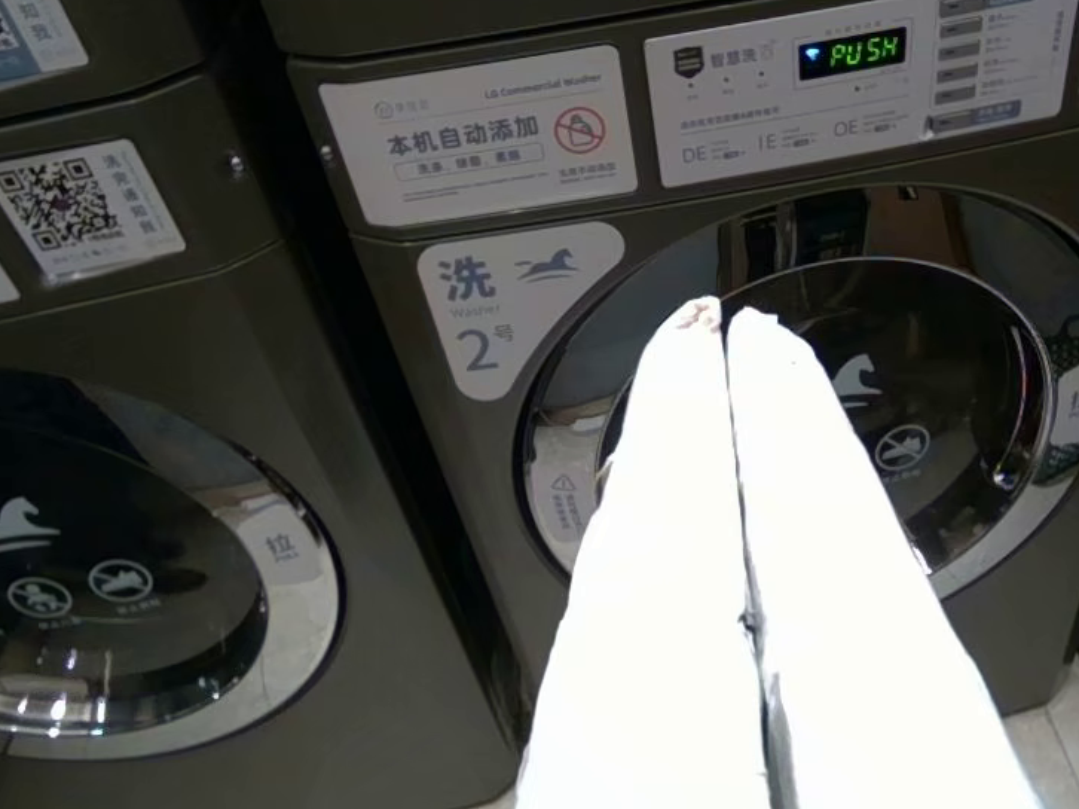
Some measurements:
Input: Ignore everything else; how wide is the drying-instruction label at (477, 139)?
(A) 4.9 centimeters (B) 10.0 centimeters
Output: B
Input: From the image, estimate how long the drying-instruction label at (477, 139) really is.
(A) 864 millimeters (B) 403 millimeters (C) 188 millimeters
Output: C
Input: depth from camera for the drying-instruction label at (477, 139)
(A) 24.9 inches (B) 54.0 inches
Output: A
